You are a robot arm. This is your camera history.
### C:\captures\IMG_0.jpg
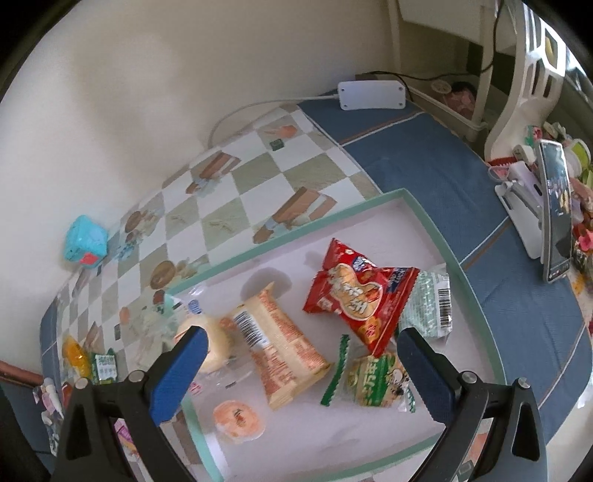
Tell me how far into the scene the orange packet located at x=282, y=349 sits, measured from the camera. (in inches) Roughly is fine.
Approximately 7 inches.

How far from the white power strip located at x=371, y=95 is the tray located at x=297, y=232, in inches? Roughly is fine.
About 11 inches apart.

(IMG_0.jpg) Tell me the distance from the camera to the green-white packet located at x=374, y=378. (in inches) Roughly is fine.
Roughly 6 inches.

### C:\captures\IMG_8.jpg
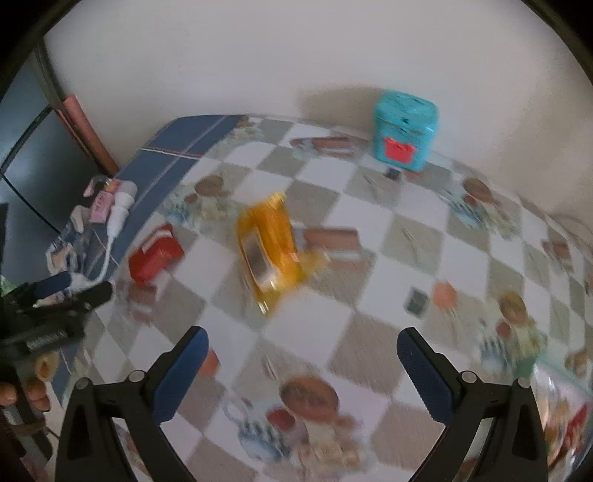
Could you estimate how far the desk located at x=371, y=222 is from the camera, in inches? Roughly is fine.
I'd estimate 9 inches.

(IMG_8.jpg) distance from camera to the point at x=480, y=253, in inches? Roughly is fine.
Roughly 8 inches from the viewpoint.

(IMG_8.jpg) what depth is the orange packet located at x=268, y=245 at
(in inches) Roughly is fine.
Its depth is about 7 inches.

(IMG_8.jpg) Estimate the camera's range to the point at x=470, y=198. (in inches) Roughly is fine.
Around 9 inches.

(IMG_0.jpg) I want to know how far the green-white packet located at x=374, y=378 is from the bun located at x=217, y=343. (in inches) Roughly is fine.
Looks like 5 inches.

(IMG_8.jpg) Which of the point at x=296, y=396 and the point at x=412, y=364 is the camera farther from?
Farther: the point at x=296, y=396

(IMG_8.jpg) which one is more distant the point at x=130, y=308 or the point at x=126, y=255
The point at x=126, y=255 sits farther back.

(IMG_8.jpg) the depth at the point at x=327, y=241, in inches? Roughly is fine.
The point at x=327, y=241 sits about 9 inches away.

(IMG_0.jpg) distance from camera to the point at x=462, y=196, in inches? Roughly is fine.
9 inches or so.

